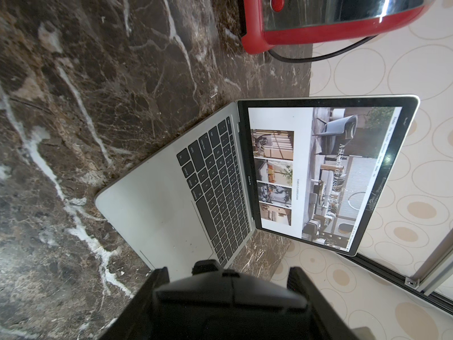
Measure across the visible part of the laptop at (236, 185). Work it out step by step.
True span ≈ 34.3 cm
Edges: (95, 205), (392, 165)
Apparent span = √((392 - 95)² + (205 - 165)²) = 300 px
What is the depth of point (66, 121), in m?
0.15
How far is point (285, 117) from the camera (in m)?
0.26
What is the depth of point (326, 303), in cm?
7.0
